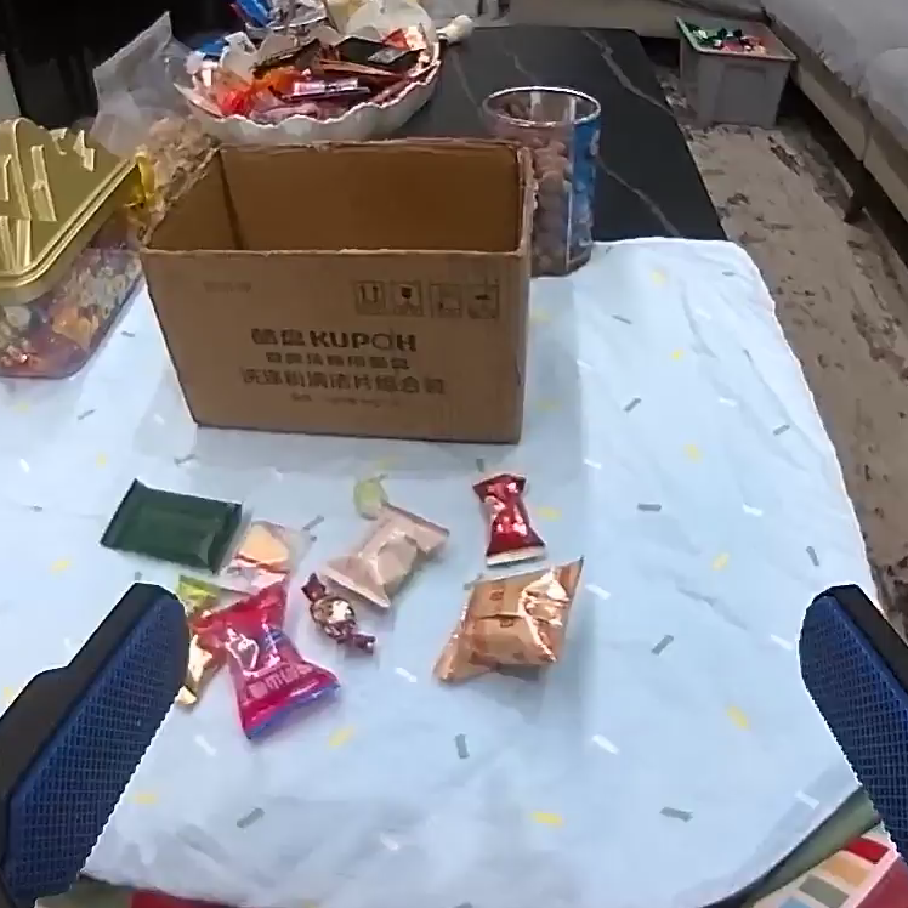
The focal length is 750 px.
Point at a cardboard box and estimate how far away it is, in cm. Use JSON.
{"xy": [351, 308], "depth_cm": 42.4}
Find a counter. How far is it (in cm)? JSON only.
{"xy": [667, 624], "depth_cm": 39.3}
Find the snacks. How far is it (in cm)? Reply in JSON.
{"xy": [363, 588], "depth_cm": 40.0}
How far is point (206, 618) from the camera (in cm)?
37.6
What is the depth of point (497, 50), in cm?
110.1
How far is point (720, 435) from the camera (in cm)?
49.8
